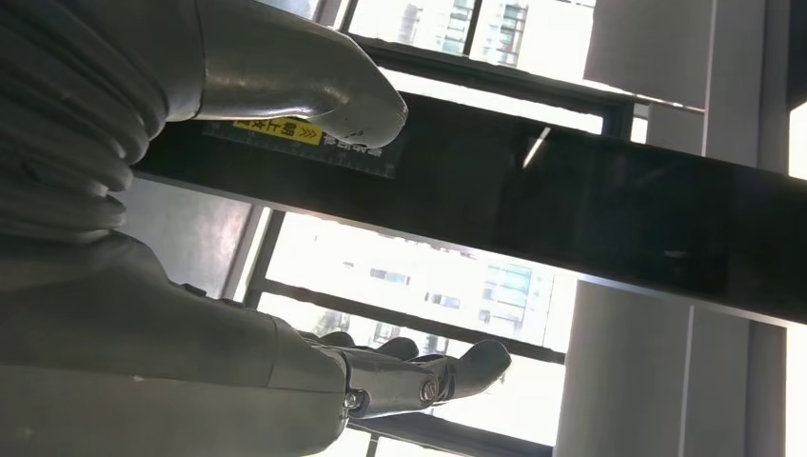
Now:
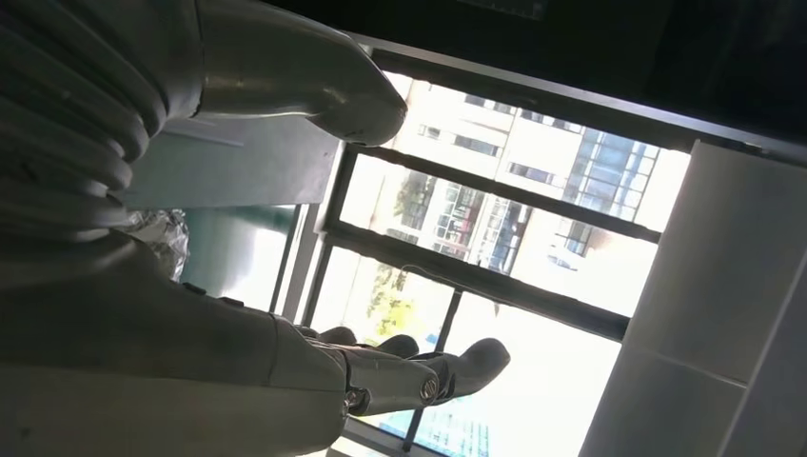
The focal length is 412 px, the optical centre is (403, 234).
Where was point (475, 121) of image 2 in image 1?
[386, 253]
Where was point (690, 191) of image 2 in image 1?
[588, 310]
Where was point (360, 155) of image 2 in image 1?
[270, 292]
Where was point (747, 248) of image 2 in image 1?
[648, 361]
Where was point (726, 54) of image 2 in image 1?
[566, 197]
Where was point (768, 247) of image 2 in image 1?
[664, 357]
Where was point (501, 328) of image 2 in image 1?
out of view
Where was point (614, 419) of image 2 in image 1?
out of view
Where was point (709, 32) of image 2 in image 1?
[548, 179]
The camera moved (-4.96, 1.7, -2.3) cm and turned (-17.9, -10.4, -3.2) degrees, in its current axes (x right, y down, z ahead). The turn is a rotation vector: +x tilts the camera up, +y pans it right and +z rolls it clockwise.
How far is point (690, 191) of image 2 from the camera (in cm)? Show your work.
In image 1: (588, 310)
Lens distortion: small
Corrected for the turn = (588, 310) rotated by (17.9, 10.4, 3.2) degrees = (683, 194)
Shift in x = 683 - 690 = -7 px, too small to triangulate
Estimated depth ≈ 137.2 cm
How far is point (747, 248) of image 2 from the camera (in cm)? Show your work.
In image 1: (648, 361)
Lens distortion: small
Corrected for the turn = (648, 361) rotated by (17.9, 10.4, 3.2) degrees = (740, 252)
Shift in x = 740 - 747 = -7 px, too small to triangulate
Estimated depth ≈ 134.7 cm
